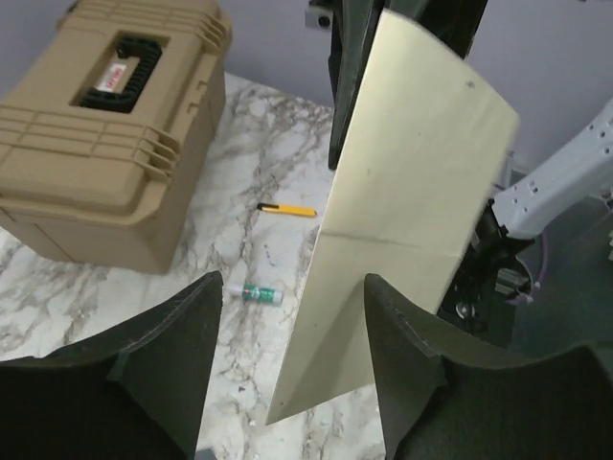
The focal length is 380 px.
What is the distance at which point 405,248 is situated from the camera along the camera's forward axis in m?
0.16

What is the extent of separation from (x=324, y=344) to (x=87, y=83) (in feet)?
1.70

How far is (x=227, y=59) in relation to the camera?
870 millimetres

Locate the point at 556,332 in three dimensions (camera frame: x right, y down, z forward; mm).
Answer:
(395, 156, 595)

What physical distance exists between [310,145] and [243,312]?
0.37 meters

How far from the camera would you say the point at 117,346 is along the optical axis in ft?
0.26

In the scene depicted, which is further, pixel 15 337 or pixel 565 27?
pixel 565 27

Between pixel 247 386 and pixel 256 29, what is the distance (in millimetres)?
695

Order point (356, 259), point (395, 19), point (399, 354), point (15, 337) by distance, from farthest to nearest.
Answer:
point (15, 337), point (356, 259), point (395, 19), point (399, 354)

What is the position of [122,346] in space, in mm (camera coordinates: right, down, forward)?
(-39, 23, 78)

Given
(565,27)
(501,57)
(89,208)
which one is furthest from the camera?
(501,57)

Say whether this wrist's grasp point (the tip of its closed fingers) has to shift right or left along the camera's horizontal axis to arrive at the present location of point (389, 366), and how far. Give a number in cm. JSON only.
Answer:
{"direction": "right", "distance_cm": 2.8}

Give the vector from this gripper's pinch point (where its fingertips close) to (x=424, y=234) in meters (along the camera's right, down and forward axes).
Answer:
(0.058, -0.019, 0.017)

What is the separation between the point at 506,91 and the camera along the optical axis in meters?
0.69

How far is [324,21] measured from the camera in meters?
0.19

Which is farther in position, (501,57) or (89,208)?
(501,57)

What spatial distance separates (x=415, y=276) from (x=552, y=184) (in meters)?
0.37

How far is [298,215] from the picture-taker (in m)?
0.67

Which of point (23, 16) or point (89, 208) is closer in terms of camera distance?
point (89, 208)

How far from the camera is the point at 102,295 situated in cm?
56.4

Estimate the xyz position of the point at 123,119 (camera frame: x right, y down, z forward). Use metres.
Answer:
(-0.229, -0.141, 0.457)

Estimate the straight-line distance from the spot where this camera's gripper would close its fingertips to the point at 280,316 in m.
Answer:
0.44

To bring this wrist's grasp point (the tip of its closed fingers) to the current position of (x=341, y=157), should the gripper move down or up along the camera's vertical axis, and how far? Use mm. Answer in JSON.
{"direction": "up", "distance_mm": 44}

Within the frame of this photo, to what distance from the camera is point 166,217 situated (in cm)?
53.7

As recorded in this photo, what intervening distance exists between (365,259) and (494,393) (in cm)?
10.1

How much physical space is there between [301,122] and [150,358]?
761mm

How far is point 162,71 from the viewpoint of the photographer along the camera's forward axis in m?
0.51
